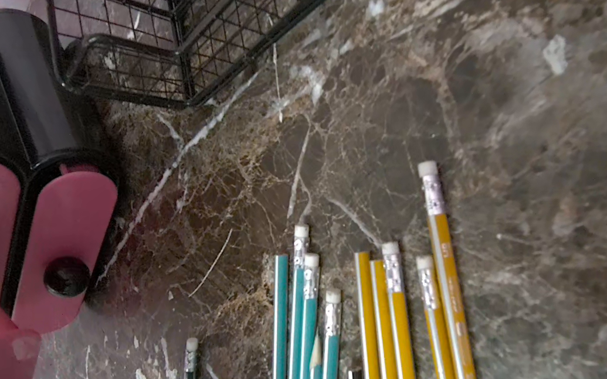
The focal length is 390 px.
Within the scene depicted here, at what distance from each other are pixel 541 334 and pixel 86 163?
0.328 meters

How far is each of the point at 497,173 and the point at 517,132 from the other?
0.015m

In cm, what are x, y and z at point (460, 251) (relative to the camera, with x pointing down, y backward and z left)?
(2.2, -14.3, -6.0)

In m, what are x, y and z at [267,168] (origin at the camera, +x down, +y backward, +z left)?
(-0.010, -0.221, 0.019)

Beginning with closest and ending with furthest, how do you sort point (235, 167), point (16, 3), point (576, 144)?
point (576, 144) → point (235, 167) → point (16, 3)

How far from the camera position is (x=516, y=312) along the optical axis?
127 millimetres

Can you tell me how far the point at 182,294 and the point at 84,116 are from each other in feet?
0.565

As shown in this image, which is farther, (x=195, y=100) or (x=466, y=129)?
(x=195, y=100)

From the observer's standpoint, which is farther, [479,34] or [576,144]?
[479,34]

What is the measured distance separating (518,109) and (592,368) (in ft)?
0.269

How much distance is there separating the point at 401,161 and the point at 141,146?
0.231m

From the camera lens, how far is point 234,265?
0.240 m

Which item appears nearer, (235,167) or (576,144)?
(576,144)

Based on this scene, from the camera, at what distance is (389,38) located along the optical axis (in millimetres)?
167

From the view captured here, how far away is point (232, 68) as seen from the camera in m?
0.230

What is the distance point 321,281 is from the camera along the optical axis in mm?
192

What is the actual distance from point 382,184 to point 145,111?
0.219 meters

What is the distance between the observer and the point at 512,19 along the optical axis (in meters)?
0.132

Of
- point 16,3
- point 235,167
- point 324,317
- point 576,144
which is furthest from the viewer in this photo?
point 16,3

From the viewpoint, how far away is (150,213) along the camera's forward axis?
313 mm

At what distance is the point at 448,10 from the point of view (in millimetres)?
149

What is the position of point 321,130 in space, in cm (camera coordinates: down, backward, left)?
(-2.6, -19.3, -1.0)

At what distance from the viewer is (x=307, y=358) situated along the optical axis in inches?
7.49
